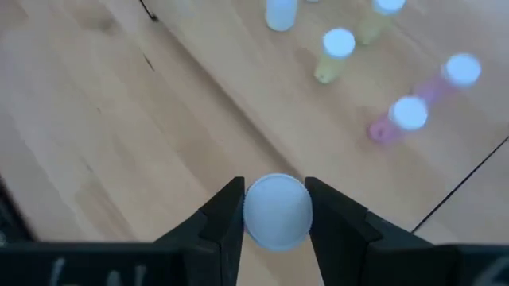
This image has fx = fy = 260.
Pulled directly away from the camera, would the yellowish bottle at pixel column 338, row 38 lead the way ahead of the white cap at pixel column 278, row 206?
yes

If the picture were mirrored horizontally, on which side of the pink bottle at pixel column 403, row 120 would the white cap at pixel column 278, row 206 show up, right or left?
right

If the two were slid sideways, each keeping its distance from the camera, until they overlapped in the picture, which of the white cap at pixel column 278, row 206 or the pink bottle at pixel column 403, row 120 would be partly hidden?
the pink bottle

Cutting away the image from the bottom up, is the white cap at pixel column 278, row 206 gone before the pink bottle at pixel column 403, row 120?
yes

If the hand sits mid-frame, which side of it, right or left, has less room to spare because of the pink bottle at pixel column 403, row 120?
right

